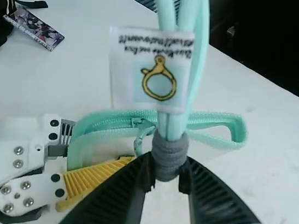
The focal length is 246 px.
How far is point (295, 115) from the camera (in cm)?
46.3
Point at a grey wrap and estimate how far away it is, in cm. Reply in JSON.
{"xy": [169, 152], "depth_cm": 12.1}
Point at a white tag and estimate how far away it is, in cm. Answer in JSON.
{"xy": [151, 70], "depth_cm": 9.3}
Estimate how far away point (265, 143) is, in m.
0.423
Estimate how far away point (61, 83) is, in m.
0.425
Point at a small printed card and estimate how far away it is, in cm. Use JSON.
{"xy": [36, 26], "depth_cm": 46.4}
